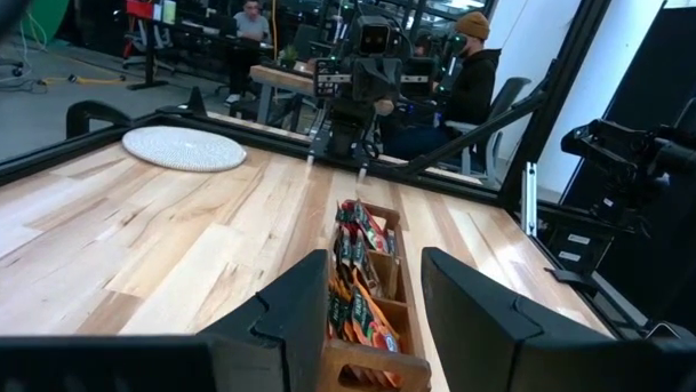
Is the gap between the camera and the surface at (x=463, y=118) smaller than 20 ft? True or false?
True
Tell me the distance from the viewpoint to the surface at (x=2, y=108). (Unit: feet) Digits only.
8.5
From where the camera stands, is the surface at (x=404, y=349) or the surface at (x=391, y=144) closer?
surface at (x=404, y=349)
